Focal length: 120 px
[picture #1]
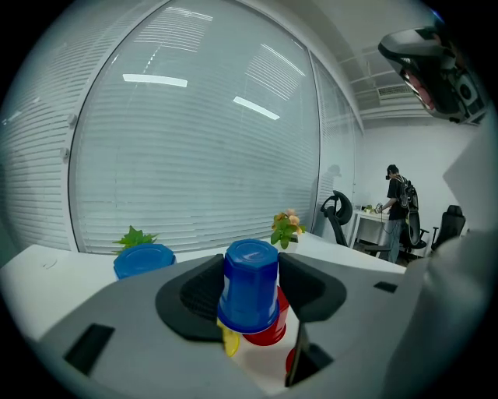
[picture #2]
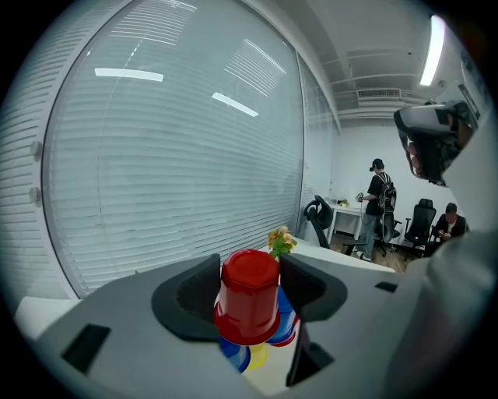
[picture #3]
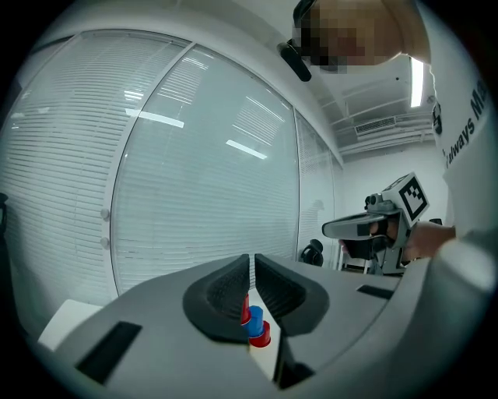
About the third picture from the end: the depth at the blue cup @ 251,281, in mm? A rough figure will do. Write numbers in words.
Seventy-two millimetres

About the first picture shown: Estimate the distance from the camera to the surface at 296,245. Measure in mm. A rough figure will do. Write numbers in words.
Three hundred ten millimetres

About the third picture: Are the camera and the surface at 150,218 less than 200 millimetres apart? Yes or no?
No

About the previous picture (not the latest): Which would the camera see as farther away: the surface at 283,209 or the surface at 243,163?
The surface at 283,209

